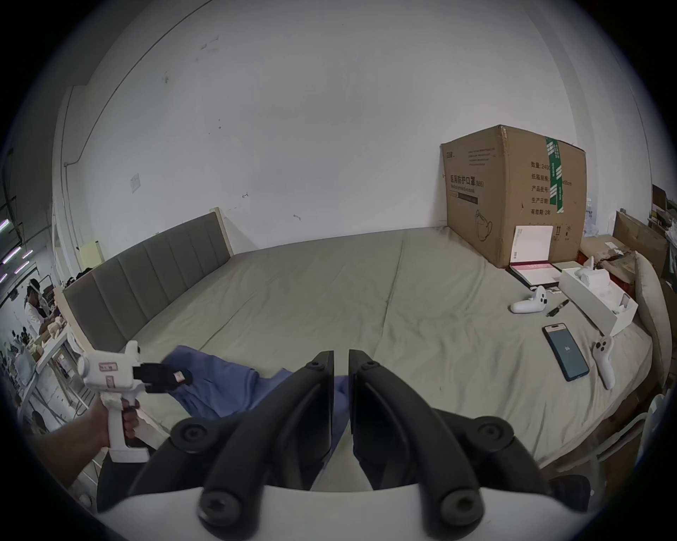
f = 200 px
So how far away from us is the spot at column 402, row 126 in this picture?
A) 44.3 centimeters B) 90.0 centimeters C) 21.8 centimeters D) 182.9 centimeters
B)
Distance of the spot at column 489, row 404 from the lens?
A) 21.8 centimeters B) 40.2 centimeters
A)
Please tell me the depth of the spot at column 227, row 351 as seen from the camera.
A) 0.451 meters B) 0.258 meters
A)
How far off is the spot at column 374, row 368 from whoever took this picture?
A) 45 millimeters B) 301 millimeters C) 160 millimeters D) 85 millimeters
D)
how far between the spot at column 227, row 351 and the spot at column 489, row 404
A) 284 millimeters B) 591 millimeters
B)
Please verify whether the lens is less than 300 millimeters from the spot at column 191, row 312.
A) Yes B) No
B)
